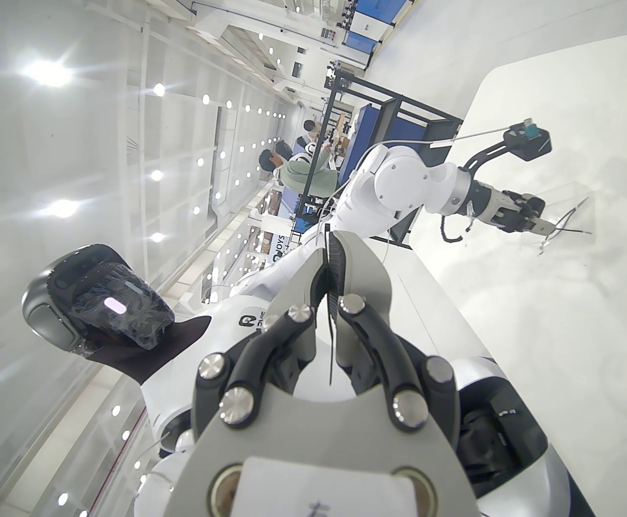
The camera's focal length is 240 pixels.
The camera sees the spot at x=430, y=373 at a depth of 0.07 m.
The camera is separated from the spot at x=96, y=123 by 2.92 m.
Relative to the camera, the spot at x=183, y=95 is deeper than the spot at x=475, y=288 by 3.79 m.
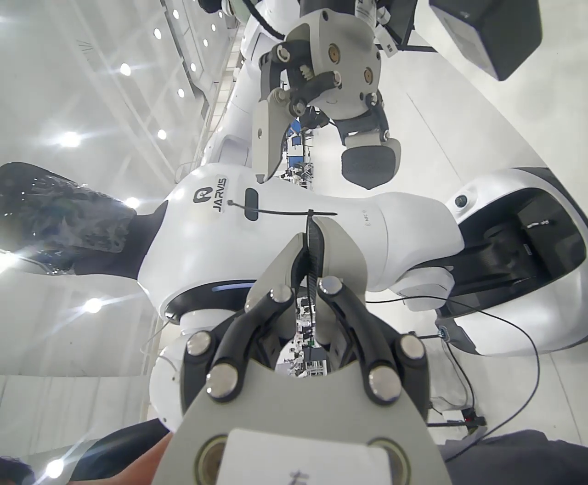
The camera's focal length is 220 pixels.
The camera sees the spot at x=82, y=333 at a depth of 3.02 m.
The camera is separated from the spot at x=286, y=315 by 0.08 m.
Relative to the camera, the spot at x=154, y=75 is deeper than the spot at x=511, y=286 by 3.38 m.
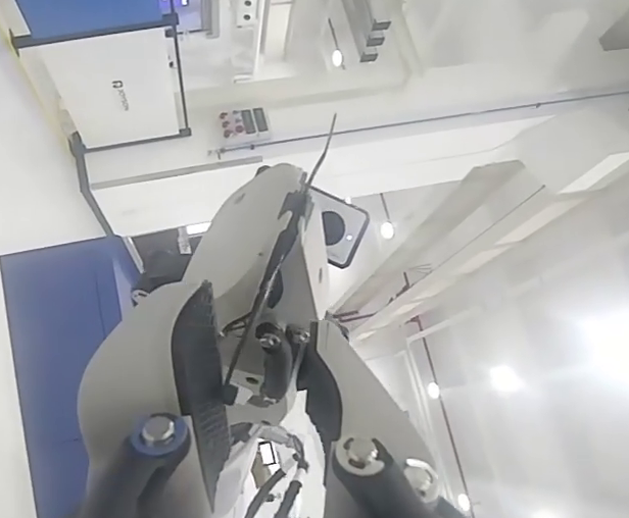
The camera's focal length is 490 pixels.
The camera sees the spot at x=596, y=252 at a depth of 6.25 m.
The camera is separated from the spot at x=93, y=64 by 3.82 m.
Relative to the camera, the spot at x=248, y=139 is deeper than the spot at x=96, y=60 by 1.26 m.
